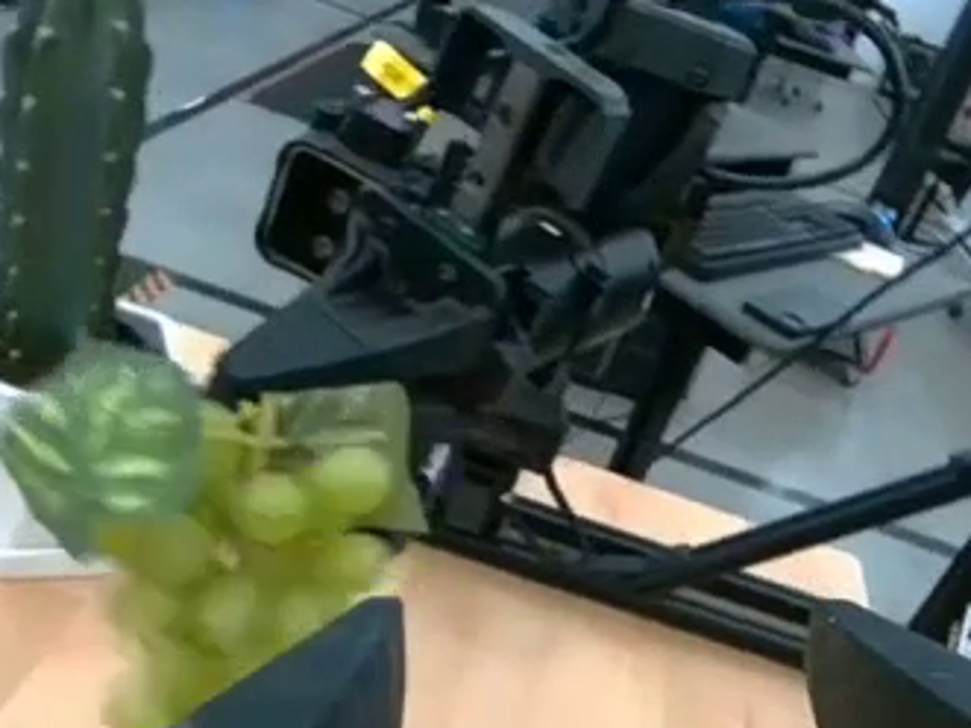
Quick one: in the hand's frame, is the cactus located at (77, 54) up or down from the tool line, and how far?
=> 9.4 centimeters up
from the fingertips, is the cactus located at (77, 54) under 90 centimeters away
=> yep
